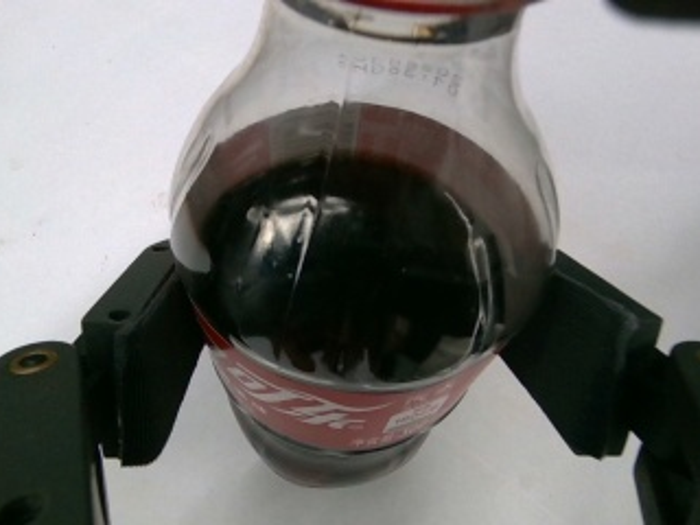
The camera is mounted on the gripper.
What's the depth of the spot at pixel <125, 296> in this frame?
A: 7.8 centimetres
B: 4.8 centimetres

A

How long would a straight line from the spot at pixel <171, 261> to the bottle at <353, 296> be?
A: 4.0 centimetres
B: 8.2 centimetres

A

Tell me the distance from the viewpoint to the bottle at <353, 296>.
A: 7.0 centimetres
B: 13.8 centimetres

A

Relative to the camera, is the spot at pixel <252, 344> nearer than the spot at pixel <60, 211>?
A: Yes
B: No

A

How far does the camera sit from the spot at pixel <176, 482>?
A: 30.8 centimetres
B: 17.3 centimetres

B

At what distance from the camera does the spot at pixel <449, 355> appear?
A: 3.7 centimetres
B: 7.6 centimetres
C: 0.8 centimetres
D: 1.8 centimetres

B

Could you estimate how far the spot at pixel <101, 377> is from the camera?
A: 3.3 centimetres
B: 1.5 centimetres
C: 15.5 centimetres
D: 7.1 centimetres

D

Would you say the spot at pixel <171, 261> lies more than 20 centimetres from where the camera is?
A: No
B: Yes

A

